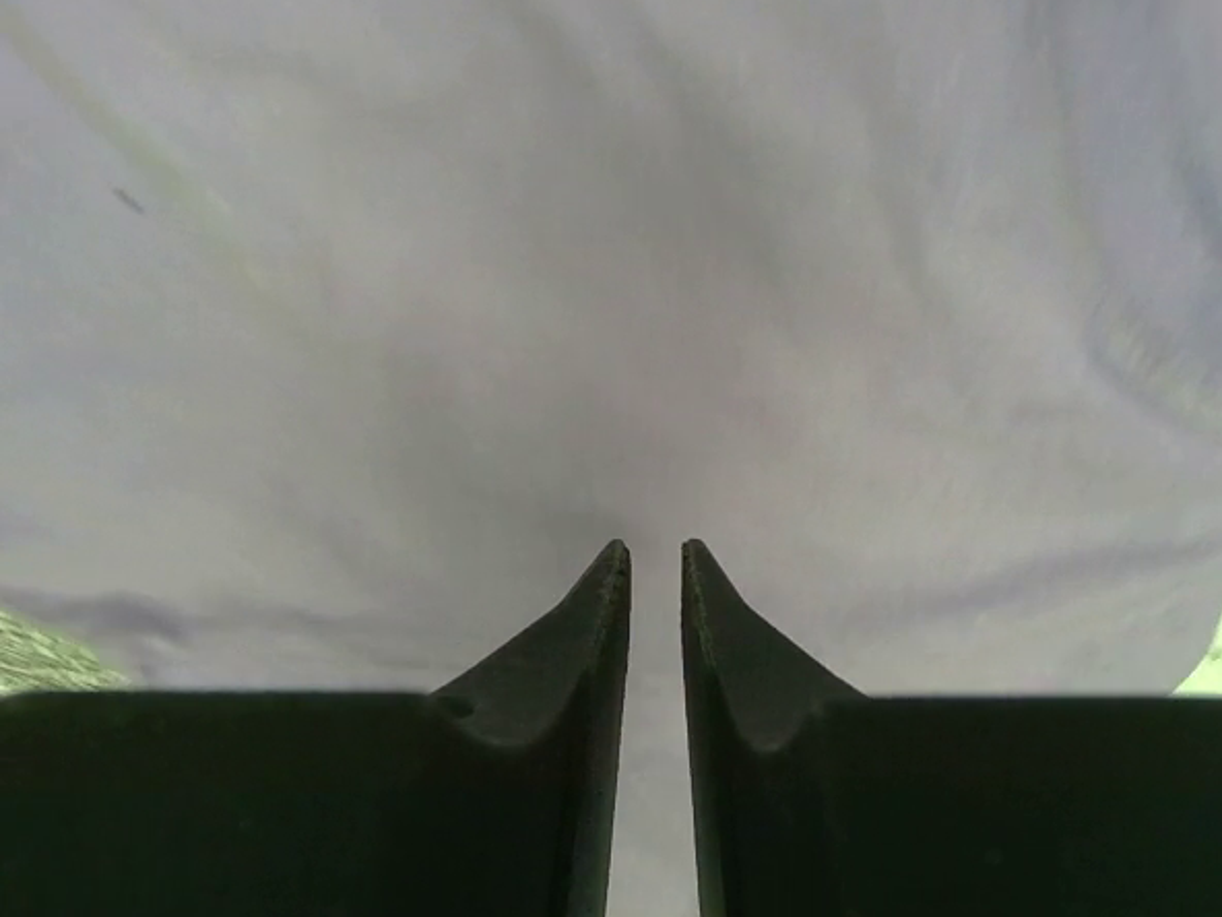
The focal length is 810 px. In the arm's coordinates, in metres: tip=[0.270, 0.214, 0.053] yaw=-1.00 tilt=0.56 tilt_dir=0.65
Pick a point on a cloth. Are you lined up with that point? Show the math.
Cloth: pixel (882, 271)
Where the gripper would land: (665, 487)
Error right in the picture ≈ 0.045 m
Error up in the picture ≈ 0.048 m
Picture right, in the arm's axes = (cos(yaw), sin(yaw)) = (cos(-1.00), sin(-1.00)) = (0.540, -0.841)
Picture up, in the arm's axes = (-sin(yaw), cos(yaw)) = (0.841, 0.540)
Move = error right * picture right + error up * picture up = 0.045 * (0.540, -0.841) + 0.048 * (0.841, 0.540) = (0.065, -0.012) m
Target = tip + move = (0.270, 0.214) + (0.065, -0.012) = (0.335, 0.202) m
Length of the move = sqrt(0.065^2 + (-0.012)^2) = 0.066 m
Lined up (within 0.02 m)? 0.066 >= 0.02, so no
